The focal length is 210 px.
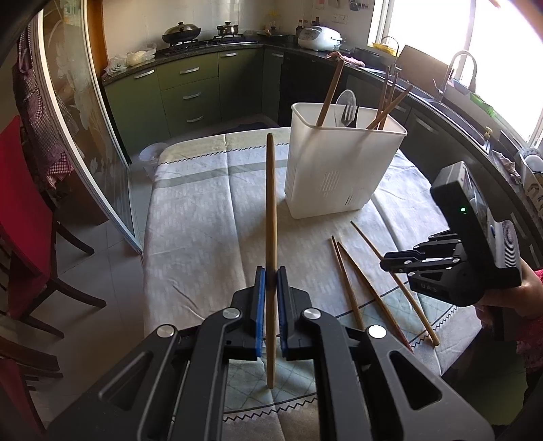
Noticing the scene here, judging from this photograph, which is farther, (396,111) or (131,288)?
(131,288)

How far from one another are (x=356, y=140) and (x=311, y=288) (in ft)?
0.609

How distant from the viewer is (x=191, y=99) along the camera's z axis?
53.71 inches

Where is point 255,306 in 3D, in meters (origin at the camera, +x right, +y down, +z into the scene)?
(-0.006, 0.037, 0.086)

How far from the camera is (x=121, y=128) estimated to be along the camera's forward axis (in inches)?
46.51

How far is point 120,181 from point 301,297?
1401mm

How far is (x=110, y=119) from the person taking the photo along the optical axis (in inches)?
41.86

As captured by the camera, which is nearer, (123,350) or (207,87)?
(123,350)

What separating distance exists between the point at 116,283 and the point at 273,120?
1758 mm

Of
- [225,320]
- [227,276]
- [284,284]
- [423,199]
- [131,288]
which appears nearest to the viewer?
[225,320]

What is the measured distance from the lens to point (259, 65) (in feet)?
4.563

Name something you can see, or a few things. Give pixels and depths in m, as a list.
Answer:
- cloth-covered bench (204, 210): 0.316 m
- long wooden chopstick (270, 217): 0.140 m
- slotted spatula (347, 109): 0.228 m

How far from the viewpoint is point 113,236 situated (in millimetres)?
1061

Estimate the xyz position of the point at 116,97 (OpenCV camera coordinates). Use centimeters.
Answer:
(-107.3, -87.9, 96.9)

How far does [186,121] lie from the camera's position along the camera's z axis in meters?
1.490

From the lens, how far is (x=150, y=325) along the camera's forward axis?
20.8 cm

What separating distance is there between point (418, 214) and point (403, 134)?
0.210 metres

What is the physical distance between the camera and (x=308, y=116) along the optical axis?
229 mm
